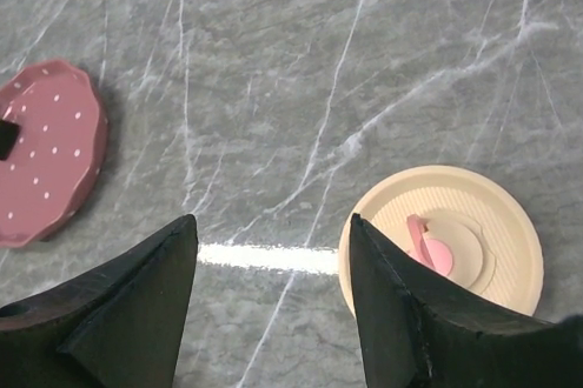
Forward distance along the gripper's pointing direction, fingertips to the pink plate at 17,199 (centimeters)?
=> 18.9
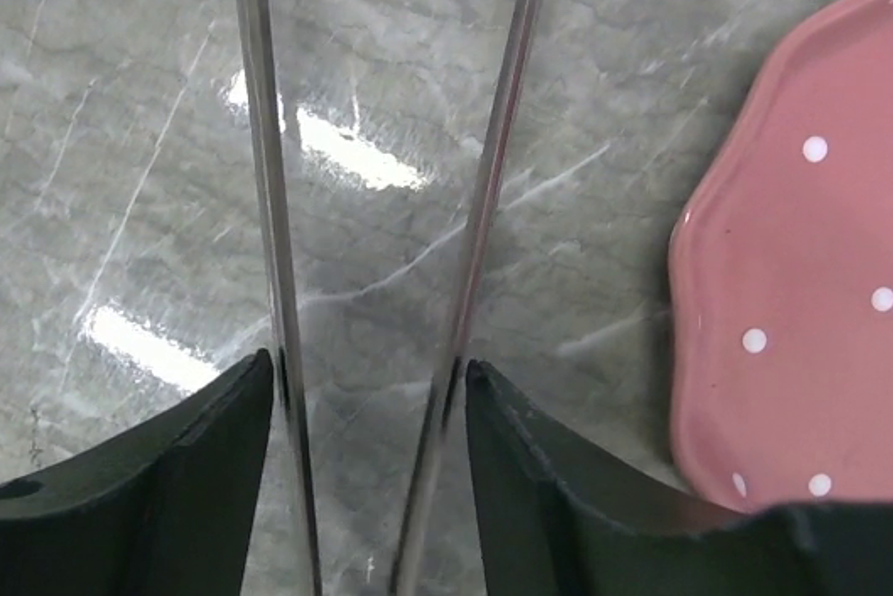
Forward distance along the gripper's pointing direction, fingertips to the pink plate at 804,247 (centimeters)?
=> 3.7
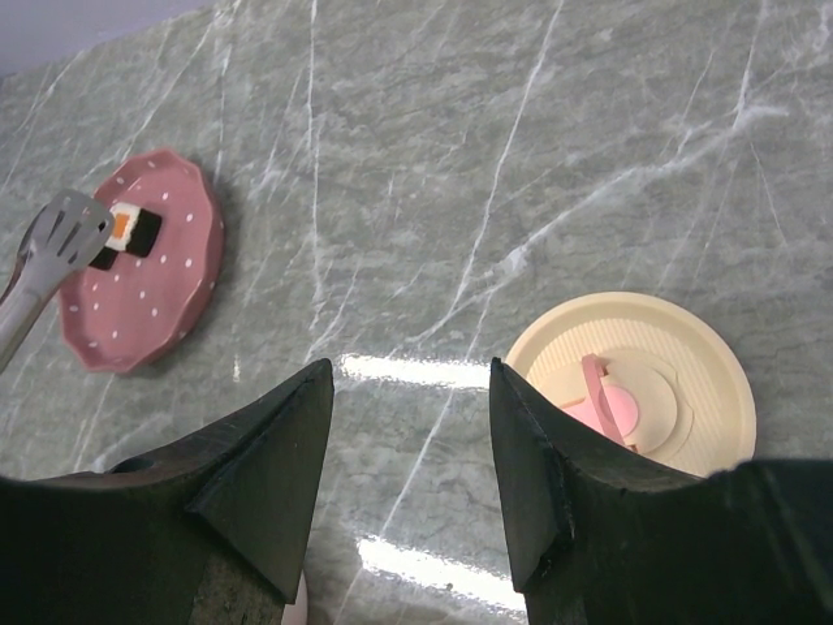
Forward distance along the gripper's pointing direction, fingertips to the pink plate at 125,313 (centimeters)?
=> 19.2
